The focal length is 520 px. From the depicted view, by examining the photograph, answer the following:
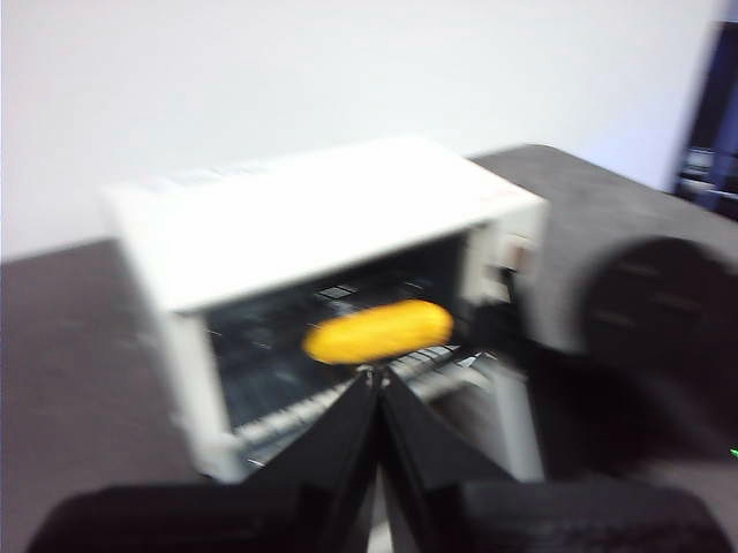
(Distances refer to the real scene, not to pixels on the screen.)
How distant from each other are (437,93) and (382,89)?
125 mm

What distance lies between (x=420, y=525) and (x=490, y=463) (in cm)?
1.5

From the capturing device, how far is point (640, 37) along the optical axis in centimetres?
119.4

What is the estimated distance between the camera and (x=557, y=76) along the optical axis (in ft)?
3.641

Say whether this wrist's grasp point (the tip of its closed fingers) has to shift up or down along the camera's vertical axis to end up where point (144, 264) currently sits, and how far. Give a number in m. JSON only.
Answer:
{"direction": "up", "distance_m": 0.039}

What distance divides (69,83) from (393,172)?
440 mm

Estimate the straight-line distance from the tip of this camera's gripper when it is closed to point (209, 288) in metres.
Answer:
0.256

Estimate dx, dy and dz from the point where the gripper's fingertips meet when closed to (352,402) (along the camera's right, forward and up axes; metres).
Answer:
(-0.006, -0.016, 0.004)

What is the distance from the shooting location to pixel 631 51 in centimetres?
120.3

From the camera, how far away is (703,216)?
35.95 inches

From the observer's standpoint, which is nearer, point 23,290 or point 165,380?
point 165,380

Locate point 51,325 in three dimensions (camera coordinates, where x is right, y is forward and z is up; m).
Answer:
(-0.387, 0.624, -0.057)

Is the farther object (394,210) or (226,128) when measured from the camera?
(226,128)

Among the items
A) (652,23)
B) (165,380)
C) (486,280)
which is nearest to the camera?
(486,280)

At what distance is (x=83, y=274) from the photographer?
70.8 cm

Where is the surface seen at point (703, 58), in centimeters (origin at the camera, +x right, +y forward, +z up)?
(85.6, 137.7, 57.6)

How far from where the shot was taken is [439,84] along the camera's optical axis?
37.35 inches

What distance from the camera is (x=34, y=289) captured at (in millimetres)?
678

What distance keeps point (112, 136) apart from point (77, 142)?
0.042 metres

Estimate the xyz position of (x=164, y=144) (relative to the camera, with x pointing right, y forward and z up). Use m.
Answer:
(-0.303, 0.748, 0.189)

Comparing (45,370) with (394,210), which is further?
(45,370)

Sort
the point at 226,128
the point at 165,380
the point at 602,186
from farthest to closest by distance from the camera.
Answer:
1. the point at 602,186
2. the point at 226,128
3. the point at 165,380

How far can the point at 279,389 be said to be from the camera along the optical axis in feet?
1.407

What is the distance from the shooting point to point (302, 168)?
51.7 cm

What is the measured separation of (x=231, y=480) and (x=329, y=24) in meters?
0.647

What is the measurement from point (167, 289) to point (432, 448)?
299mm

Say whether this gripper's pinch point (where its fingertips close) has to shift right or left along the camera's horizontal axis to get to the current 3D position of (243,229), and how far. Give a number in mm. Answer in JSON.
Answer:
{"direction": "left", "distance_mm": 108}
